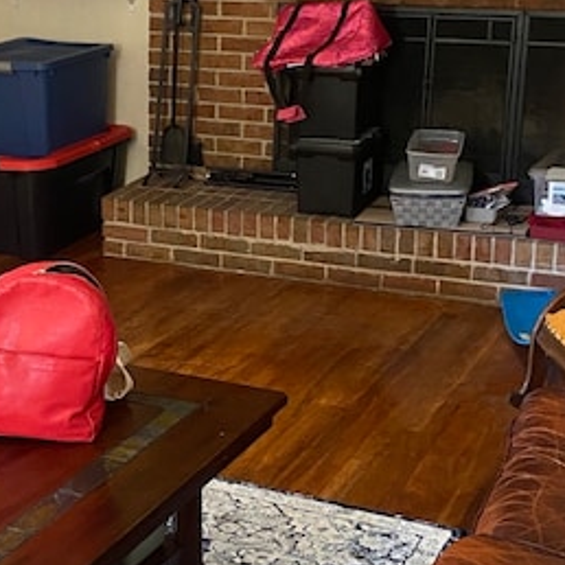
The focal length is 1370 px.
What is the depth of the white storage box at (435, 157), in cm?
476.6
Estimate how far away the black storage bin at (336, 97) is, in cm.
475.8
